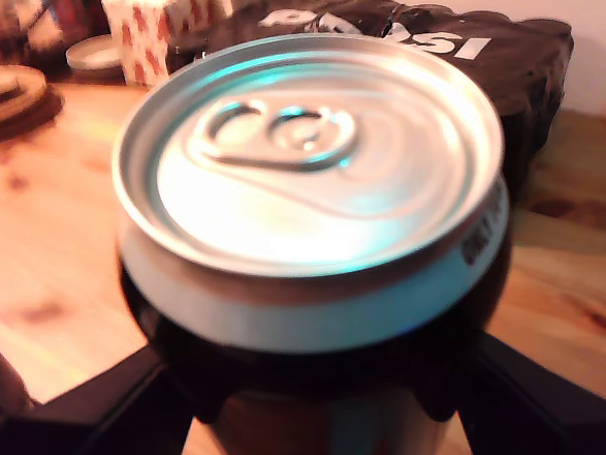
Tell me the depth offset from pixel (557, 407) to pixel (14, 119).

around 54 cm

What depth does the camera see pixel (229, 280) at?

around 6 cm

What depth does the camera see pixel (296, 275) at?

around 6 cm

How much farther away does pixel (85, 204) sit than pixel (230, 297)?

around 44 cm

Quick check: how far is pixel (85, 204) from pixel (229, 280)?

around 49 cm

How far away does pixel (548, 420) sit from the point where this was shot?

around 8 cm

